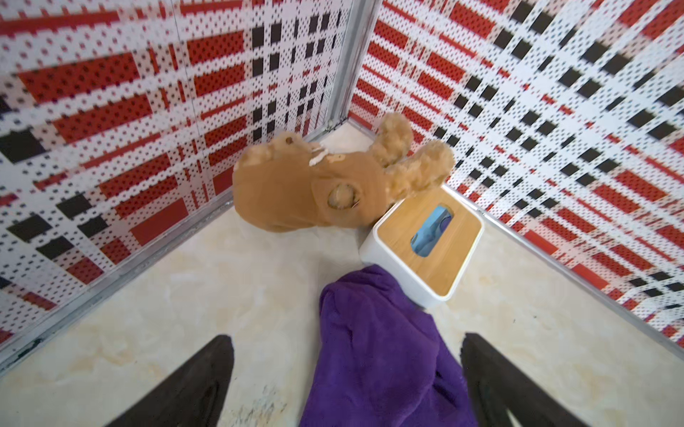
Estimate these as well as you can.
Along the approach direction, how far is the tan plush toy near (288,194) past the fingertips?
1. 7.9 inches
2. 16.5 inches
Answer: 1
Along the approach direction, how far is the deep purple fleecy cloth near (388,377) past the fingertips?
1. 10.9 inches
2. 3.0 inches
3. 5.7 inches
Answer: 2
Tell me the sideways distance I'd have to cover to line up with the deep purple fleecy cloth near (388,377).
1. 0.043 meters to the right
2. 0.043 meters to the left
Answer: 1
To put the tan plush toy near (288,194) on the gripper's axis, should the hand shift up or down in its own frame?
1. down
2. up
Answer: 1
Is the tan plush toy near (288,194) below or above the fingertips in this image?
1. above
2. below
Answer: 1
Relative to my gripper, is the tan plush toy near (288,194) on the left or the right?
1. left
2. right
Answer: 1
